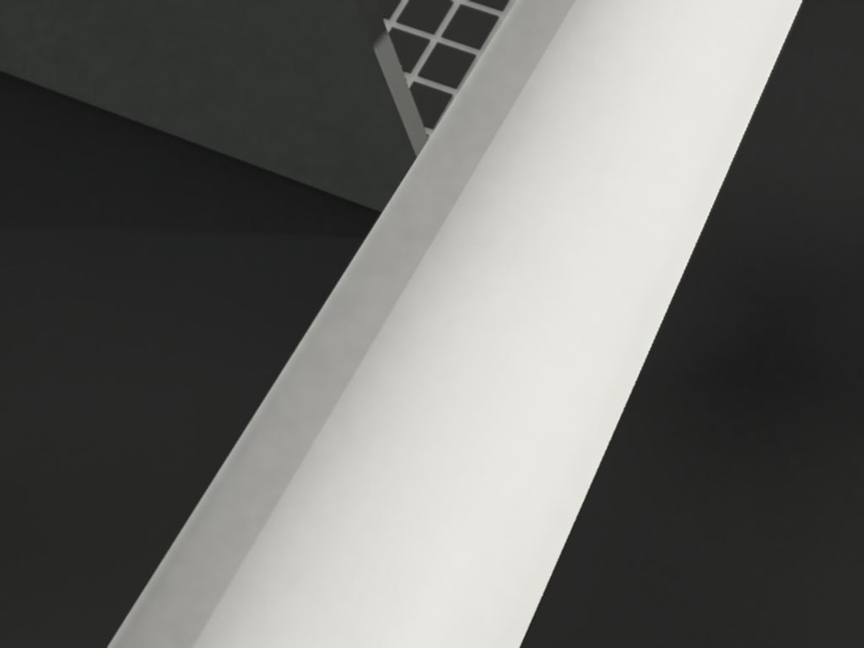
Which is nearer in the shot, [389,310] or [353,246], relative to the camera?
[389,310]

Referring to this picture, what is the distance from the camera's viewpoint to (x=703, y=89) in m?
0.37

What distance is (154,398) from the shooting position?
63.9cm

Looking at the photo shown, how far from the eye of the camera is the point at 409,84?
2.216 ft

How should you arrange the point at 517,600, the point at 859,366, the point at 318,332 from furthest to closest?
the point at 859,366
the point at 318,332
the point at 517,600

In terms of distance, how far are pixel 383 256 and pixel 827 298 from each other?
0.33 m

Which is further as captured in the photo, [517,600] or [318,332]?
[318,332]

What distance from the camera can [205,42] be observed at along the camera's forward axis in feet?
1.95

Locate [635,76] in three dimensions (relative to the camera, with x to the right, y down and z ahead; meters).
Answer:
(0.039, -0.047, 0.356)

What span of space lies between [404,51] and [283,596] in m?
0.44

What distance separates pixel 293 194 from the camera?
2.209ft

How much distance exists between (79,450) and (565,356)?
35.5cm

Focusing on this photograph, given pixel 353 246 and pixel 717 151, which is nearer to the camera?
pixel 717 151

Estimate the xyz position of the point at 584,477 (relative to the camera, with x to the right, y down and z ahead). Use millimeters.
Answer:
(26, 26, 312)

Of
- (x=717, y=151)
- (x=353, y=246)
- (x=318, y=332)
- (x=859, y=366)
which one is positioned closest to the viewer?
(x=318, y=332)

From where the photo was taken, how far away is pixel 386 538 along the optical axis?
27.3cm

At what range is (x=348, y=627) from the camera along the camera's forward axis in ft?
0.86

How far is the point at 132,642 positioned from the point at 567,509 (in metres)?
0.08

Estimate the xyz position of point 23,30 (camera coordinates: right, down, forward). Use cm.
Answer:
(-14.6, -10.5, 66.3)

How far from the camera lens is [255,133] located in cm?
64.9

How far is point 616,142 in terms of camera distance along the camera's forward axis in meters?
0.34

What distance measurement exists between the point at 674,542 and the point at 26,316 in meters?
0.24

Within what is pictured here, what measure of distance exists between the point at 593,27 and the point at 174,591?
0.15 metres
